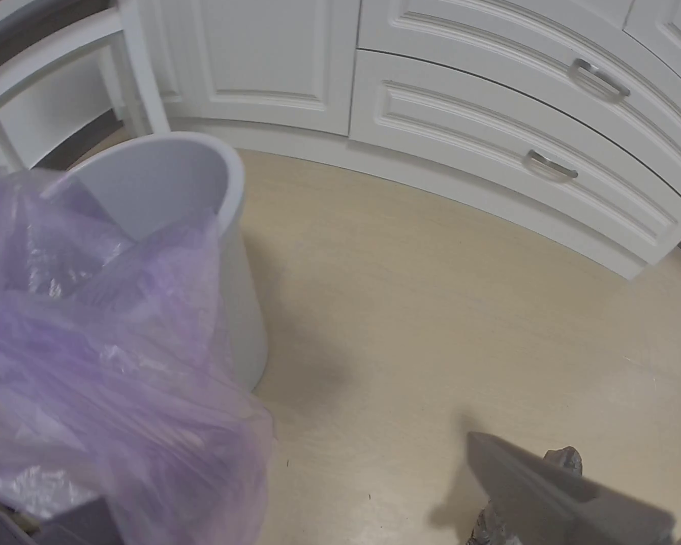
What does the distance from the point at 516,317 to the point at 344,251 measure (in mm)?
313

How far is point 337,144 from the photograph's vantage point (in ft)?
1.844

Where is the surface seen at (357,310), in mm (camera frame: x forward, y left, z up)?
(378, -24, -54)

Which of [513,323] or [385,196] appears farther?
[385,196]

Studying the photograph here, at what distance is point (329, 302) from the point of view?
15.10 inches

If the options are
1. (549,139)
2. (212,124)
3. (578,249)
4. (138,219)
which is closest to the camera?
(138,219)

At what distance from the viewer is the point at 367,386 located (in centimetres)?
30.8

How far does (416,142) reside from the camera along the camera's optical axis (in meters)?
0.489

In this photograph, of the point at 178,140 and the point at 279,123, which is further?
the point at 279,123

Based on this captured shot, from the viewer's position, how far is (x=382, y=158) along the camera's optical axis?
21.75 inches

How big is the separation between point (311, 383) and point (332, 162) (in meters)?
0.495

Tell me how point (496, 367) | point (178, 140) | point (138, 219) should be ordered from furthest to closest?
point (496, 367) > point (138, 219) > point (178, 140)

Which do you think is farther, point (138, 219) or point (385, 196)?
point (385, 196)

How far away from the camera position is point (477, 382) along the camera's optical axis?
1.032 ft

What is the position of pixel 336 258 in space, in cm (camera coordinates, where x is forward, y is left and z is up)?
(43.7, 0.7, 2.4)

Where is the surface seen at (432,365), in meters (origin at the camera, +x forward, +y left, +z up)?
(0.329, -0.125, -0.123)

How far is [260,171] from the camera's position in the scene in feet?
1.940

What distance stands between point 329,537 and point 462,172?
0.634 metres

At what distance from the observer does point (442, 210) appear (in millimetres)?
538

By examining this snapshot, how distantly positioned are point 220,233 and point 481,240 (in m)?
0.502

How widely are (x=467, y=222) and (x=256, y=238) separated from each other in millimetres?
423

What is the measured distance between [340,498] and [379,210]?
479 millimetres

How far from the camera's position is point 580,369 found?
1.071ft
